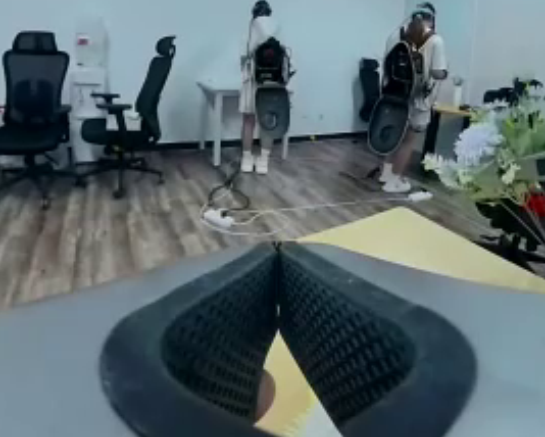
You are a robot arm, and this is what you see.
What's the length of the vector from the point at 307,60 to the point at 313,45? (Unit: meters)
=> Roughly 0.2 metres in a straight line.
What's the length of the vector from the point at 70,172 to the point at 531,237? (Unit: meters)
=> Roughly 3.3 metres in a straight line.
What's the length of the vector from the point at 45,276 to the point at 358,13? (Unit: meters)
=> Roughly 4.6 metres in a straight line.
